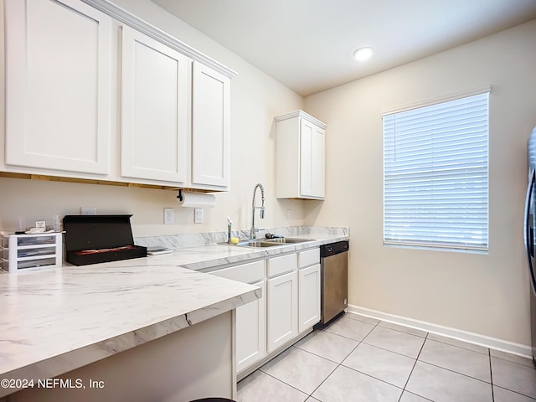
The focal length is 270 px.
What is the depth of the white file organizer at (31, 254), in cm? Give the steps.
Opposite edges: (1, 252), (63, 250)
Actual span ≈ 30.3 cm
Span in the image = √((63 − 1)² + (252 − 250)²) = 62 px
Depth = focal length × actual span ÷ span in the image = 270 × 30.3 ÷ 62 = 132.0 cm
